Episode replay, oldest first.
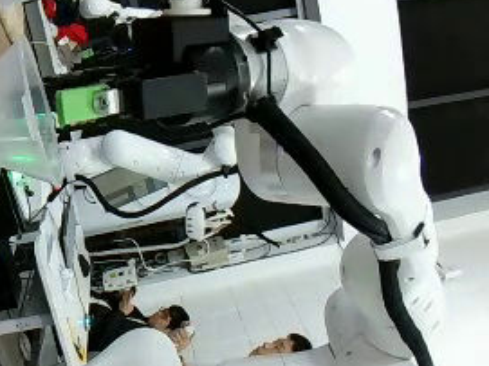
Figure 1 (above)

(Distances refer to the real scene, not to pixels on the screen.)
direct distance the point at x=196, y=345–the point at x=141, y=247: 1.13 m
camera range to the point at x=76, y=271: 2.56 m
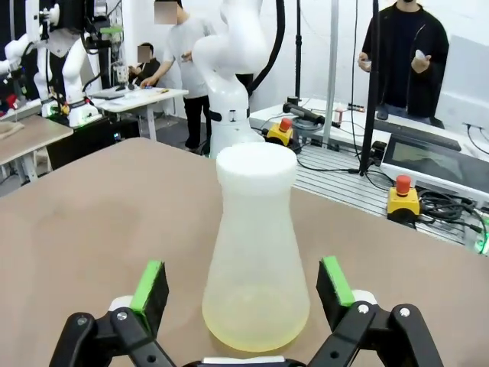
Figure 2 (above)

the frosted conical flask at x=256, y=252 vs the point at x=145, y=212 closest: the frosted conical flask at x=256, y=252
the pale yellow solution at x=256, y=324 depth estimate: 0.20 m
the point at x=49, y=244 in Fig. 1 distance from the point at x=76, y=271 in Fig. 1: 0.50 m
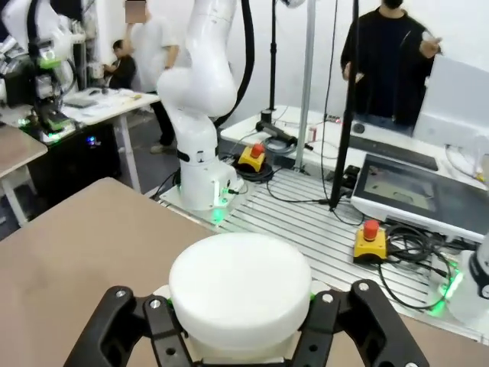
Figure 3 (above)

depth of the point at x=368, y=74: 1.26 m
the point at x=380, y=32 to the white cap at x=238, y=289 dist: 1.49 m
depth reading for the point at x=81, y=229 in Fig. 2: 0.38 m
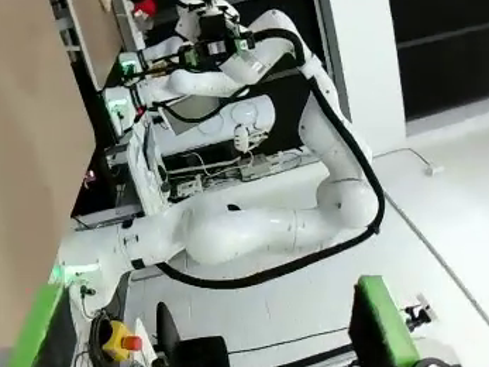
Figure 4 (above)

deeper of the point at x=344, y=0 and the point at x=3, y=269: the point at x=344, y=0
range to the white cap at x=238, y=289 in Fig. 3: 0.09 m
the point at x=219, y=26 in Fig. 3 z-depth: 0.58 m
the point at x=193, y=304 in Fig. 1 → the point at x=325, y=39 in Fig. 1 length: 4.36 m
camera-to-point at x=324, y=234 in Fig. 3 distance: 0.73 m
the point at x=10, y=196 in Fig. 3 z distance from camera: 1.13 m
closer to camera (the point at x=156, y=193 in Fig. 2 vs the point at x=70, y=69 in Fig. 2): the point at x=156, y=193 in Fig. 2
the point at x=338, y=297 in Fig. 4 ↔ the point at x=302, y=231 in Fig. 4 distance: 2.84 m
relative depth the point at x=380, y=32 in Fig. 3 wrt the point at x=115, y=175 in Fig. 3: -1.49 m
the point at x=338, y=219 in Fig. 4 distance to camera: 1.10 m
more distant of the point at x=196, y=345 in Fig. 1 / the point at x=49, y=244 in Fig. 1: the point at x=196, y=345 in Fig. 1
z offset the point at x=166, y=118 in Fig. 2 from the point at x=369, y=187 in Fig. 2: 3.56 m
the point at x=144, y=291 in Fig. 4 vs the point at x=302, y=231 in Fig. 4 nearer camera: the point at x=302, y=231 in Fig. 4
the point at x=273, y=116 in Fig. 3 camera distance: 1.43 m
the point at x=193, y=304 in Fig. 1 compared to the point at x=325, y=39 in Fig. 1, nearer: the point at x=325, y=39 in Fig. 1
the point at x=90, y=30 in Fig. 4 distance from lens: 2.03 m
